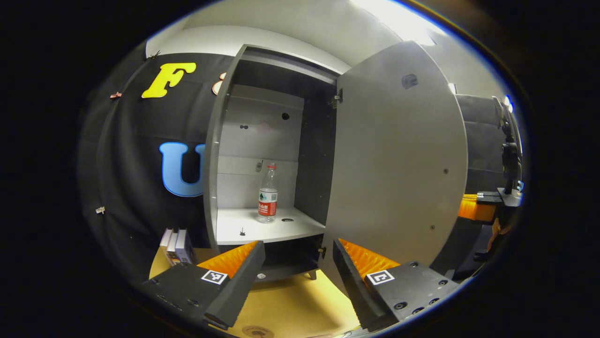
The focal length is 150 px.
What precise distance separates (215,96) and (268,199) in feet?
2.306

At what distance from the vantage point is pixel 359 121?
14.36 inches

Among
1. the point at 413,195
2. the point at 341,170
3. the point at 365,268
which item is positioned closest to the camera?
the point at 365,268

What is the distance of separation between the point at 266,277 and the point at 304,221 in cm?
27.7

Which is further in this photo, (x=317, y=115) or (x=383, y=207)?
(x=317, y=115)

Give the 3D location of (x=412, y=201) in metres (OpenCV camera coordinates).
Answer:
(0.226, 0.070, 0.230)

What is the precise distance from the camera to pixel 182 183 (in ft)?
1.915

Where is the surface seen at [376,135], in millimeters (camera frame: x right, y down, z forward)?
(188, -95, 319)

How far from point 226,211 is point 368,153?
0.554 meters

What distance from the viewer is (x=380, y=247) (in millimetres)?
275

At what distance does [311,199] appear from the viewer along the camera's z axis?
1.901 feet

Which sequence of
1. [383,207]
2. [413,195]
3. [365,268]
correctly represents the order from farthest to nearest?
[383,207] → [413,195] → [365,268]

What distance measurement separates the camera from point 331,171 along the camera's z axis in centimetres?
47.9

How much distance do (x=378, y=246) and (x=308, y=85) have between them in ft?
2.114

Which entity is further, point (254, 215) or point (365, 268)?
point (254, 215)

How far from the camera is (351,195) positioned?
38.3 centimetres

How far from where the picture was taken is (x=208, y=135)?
0.265 m

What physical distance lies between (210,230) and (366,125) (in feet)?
1.593

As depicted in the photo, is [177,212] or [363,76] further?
[177,212]

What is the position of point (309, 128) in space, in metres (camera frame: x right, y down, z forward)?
(0.046, -0.206, 0.627)

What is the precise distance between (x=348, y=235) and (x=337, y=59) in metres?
1.592

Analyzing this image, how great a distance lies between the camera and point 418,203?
0.217m

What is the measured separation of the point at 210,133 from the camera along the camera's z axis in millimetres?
266
